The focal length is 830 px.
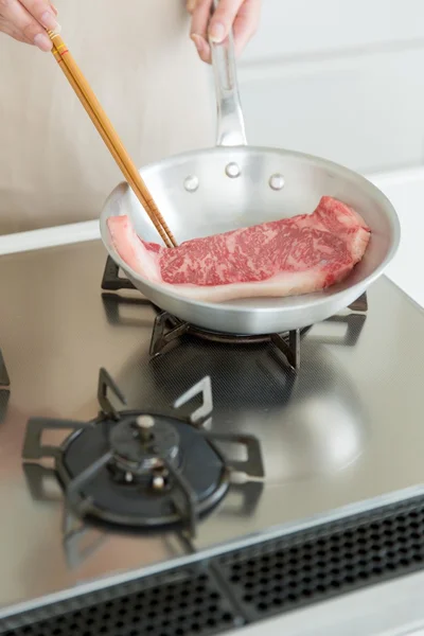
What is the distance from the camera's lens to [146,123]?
4.14 feet

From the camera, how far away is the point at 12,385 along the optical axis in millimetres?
755

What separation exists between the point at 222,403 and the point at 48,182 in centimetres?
65

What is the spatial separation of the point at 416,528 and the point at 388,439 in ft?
0.29

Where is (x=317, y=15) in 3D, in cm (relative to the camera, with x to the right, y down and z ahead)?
(21, -61, 167)

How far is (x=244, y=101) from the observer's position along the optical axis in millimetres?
1713

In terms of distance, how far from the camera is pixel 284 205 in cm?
96

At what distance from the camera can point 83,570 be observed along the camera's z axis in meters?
0.57

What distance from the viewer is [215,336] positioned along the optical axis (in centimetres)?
82

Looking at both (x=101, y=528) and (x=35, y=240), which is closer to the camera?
(x=101, y=528)

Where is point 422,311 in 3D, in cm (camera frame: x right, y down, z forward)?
(22, -1, 88)

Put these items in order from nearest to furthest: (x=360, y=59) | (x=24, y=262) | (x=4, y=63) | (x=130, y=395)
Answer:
(x=130, y=395) → (x=24, y=262) → (x=4, y=63) → (x=360, y=59)

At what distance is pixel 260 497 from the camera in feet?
2.08

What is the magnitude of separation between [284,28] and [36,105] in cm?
66

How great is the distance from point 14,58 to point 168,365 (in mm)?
600

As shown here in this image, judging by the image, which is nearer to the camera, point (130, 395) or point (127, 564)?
point (127, 564)

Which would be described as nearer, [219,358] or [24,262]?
[219,358]

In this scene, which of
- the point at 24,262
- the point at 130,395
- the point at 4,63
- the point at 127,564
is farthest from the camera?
the point at 4,63

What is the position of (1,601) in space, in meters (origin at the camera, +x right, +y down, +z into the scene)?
(-0.14, 0.19, 0.55)

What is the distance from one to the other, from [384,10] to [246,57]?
0.32 m

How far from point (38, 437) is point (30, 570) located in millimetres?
112

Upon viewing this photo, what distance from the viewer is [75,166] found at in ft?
4.14

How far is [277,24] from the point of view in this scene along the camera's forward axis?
5.41 ft
